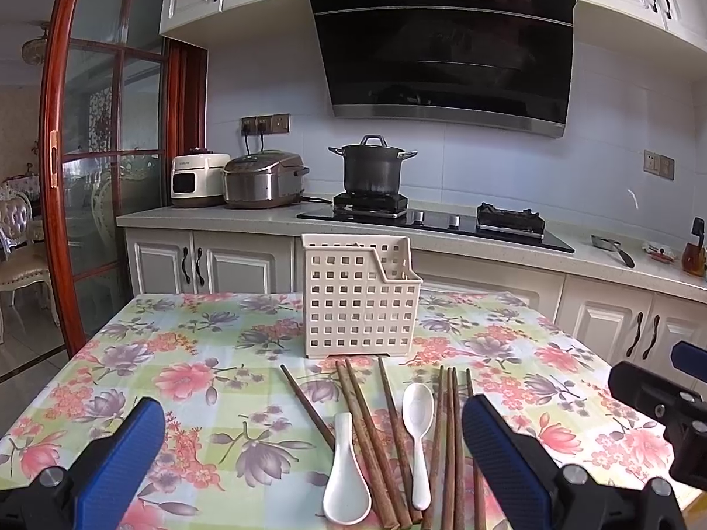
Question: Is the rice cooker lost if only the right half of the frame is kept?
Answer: Yes

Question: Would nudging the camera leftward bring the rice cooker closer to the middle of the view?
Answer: Yes

